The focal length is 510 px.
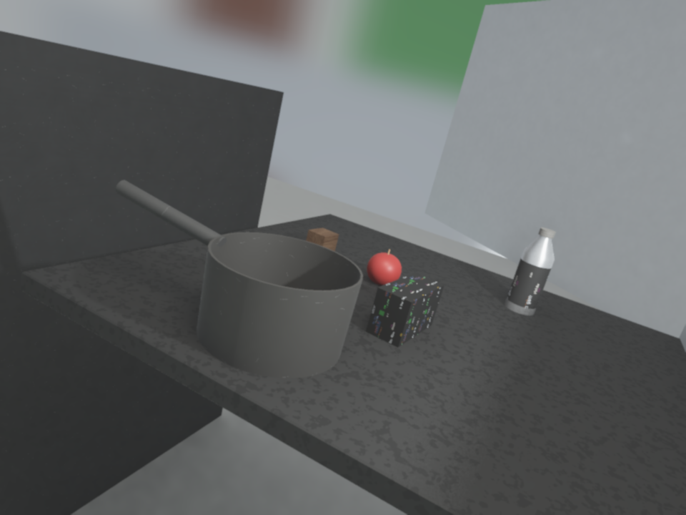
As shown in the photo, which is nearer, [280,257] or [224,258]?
[224,258]

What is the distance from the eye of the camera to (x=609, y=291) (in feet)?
13.85

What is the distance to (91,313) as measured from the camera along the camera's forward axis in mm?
648

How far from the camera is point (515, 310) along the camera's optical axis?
103.6 cm

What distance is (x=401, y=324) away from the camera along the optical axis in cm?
74.5

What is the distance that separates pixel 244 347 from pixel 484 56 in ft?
19.66

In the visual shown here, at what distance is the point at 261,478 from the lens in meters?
1.58

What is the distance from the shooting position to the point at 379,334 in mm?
767

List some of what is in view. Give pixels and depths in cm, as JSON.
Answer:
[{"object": "box", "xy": [404, 308], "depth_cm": 73.9}, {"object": "pot", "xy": [261, 310], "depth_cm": 57.2}]

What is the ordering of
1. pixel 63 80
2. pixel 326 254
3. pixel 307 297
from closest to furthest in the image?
pixel 307 297
pixel 326 254
pixel 63 80

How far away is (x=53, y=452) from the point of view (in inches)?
46.87

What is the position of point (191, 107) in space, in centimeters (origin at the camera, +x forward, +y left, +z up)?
(120.1, 35.5, 35.2)

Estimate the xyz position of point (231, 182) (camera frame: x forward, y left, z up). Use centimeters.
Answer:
(142.5, 31.2, 20.8)

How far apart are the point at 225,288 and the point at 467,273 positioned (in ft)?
2.54

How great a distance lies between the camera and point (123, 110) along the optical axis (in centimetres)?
104.0

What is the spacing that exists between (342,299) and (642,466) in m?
0.41

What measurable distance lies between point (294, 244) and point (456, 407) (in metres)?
0.32

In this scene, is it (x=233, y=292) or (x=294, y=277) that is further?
(x=294, y=277)
